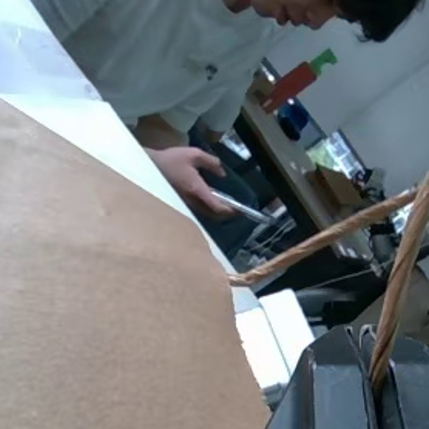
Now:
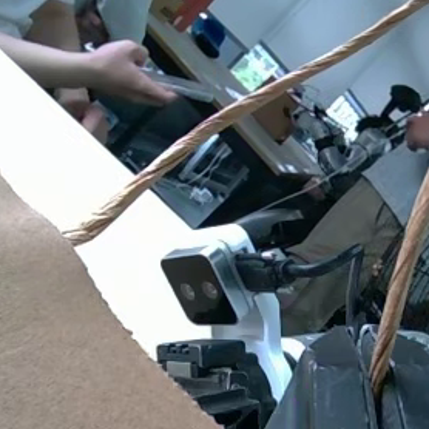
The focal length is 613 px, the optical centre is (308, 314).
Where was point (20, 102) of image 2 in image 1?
[126, 164]
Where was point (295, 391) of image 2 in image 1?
on the gripper
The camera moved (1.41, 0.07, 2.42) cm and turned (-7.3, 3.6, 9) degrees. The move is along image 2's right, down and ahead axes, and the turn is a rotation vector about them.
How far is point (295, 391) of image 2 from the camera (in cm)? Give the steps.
Match in image 1: it moves with the camera, so can't triangulate
Estimated depth ≈ 7.5 cm
